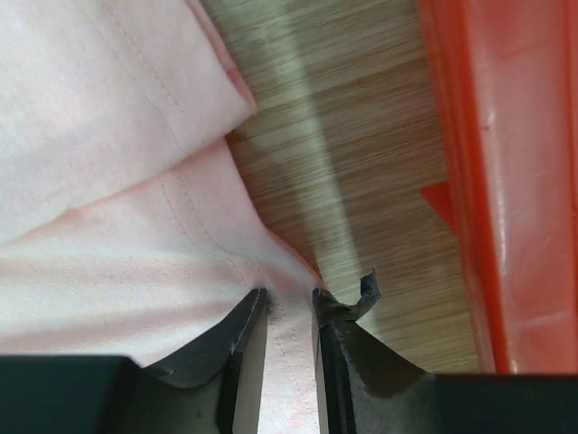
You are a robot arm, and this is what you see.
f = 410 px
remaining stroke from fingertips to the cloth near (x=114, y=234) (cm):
1.3
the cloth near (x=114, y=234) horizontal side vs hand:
left
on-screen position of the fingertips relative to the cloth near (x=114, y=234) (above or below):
below
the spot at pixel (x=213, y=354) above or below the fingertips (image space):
below
